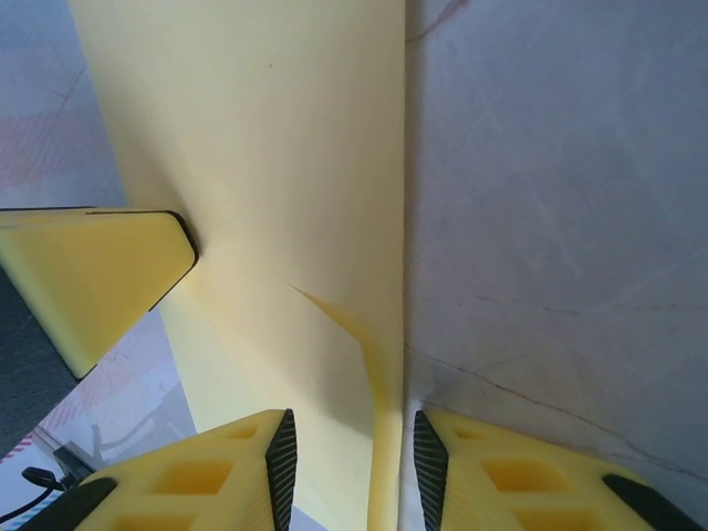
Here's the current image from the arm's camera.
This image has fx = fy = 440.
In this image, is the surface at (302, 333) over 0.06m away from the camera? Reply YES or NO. YES.
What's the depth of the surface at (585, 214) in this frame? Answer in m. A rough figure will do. 0.06m.
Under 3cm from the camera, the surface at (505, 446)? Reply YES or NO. NO.
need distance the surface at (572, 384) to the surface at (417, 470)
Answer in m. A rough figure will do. 0.04m.
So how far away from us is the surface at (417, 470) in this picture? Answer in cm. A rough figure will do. 9cm.
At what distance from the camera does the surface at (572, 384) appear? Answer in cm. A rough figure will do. 7cm.
